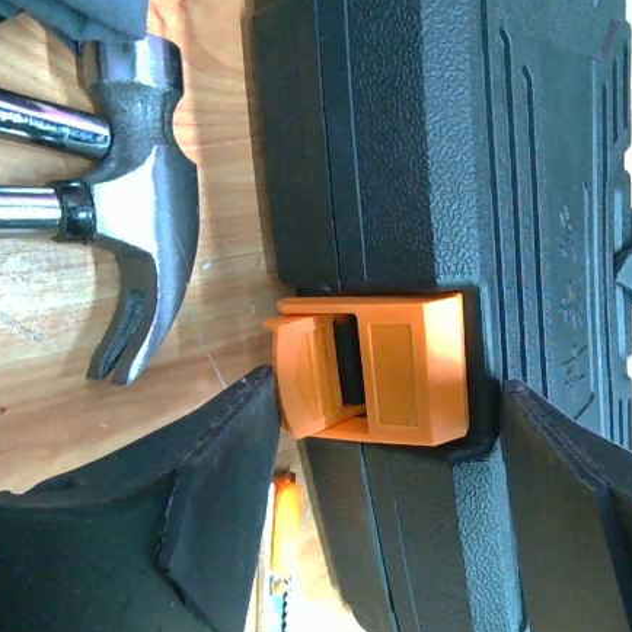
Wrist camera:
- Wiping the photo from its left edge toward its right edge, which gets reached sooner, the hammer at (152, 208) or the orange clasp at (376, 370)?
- The hammer.
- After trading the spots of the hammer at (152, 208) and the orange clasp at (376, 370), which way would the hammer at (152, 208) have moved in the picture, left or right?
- Right.
